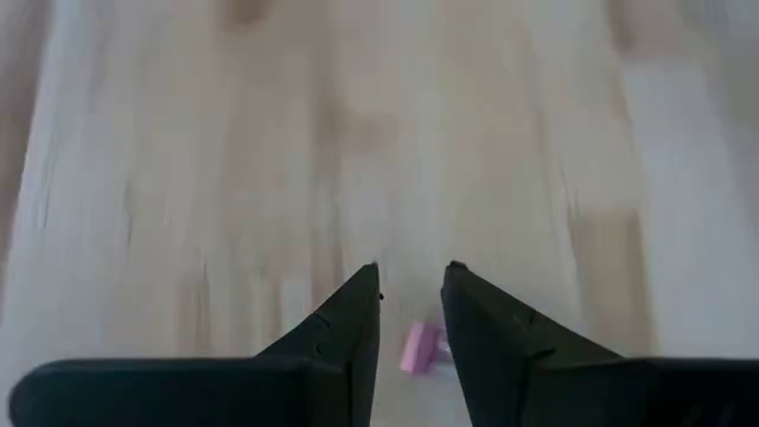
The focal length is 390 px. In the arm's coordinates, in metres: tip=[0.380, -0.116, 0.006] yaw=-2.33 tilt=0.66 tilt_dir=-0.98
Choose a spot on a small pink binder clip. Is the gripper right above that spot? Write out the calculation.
Small pink binder clip: at (418, 348)
Spot straight below the gripper: (405, 289)
Gap right in the picture ≈ 0.002 m
Gap up in the picture ≈ -0.018 m
Picture right, in the arm's axes = (cos(yaw), sin(yaw)) = (cos(-2.33), sin(-2.33)) = (-0.688, -0.725)
Picture up, in the arm's axes = (-sin(yaw), cos(yaw)) = (0.725, -0.688)
Move = gap right × picture right + gap up × picture up = 0.002 × (-0.688, -0.725) + (-0.018) × (0.725, -0.688) = (-0.014, 0.011) m
Goal = tip + move = (0.380, -0.116) + (-0.014, 0.011) = (0.366, -0.105) m
Length of the move = √((-0.014)² + 0.011²) = 0.018 m
Lined up (within 0.02 m)? 0.018 < 0.02, so yes
